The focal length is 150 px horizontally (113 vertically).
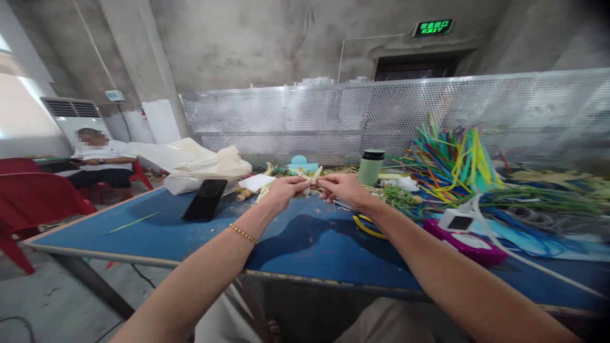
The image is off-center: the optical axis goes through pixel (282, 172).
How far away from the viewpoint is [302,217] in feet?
1.257

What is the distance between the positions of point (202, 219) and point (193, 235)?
0.054 meters

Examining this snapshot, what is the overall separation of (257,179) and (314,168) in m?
0.300

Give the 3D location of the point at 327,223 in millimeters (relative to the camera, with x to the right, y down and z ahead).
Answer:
(109, 163, 356)

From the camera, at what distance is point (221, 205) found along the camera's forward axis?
1.482 ft

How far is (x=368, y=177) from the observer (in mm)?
537

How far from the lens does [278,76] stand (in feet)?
6.386

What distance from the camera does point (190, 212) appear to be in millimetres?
395

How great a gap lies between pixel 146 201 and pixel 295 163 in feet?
1.995

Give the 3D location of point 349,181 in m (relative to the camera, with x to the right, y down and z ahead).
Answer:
(0.132, 0.023, 0.290)

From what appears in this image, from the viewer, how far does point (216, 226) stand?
354 millimetres

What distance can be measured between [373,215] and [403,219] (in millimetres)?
40

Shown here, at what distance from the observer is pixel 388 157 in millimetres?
720

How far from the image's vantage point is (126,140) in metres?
2.978

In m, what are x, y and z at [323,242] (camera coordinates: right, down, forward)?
(0.084, 0.185, 0.296)

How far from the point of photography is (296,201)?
465 mm
